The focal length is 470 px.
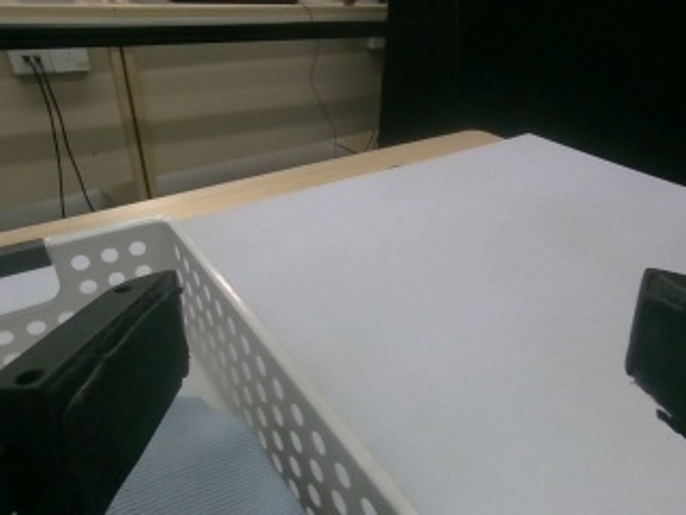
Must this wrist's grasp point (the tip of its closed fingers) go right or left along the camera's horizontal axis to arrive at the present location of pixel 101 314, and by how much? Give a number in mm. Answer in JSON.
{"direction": "left", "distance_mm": 52}

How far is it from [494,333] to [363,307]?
9.6cm

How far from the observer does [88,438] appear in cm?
6.3

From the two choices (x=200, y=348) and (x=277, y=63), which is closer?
(x=200, y=348)

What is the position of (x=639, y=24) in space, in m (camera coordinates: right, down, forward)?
(0.571, -0.447, 0.869)

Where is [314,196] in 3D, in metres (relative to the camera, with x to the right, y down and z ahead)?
(-0.030, -0.065, 0.496)

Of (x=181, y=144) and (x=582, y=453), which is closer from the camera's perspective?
(x=582, y=453)

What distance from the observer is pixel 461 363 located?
0.303 meters

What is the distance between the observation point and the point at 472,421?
264 mm

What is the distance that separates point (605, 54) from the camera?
3.083 feet

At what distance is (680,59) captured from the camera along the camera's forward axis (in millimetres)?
823

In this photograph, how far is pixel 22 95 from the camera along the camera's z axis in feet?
3.844

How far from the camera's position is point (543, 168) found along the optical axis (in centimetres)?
59.8

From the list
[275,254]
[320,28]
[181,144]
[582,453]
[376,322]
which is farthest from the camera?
[181,144]

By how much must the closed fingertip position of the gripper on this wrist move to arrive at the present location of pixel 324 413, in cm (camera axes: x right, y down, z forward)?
(-2.0, 4.6, 4.8)

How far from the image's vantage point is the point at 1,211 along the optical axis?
129.9 centimetres

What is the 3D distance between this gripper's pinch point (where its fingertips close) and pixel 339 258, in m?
0.287

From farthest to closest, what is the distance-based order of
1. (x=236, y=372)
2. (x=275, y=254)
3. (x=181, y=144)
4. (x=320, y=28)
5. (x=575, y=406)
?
(x=181, y=144)
(x=320, y=28)
(x=275, y=254)
(x=575, y=406)
(x=236, y=372)

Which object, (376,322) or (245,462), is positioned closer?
(245,462)

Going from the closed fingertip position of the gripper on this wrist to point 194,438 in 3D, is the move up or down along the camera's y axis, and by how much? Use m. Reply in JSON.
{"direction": "down", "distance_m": 0.058}

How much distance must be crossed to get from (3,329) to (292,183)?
370mm

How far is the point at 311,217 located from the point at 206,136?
3.983 ft

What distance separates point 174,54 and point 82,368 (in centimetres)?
149.8

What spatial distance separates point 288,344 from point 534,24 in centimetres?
109.6

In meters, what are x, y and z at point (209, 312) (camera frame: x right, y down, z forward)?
(-0.069, 0.028, 0.244)

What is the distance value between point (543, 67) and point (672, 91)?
0.305 m

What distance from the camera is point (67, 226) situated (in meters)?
0.461
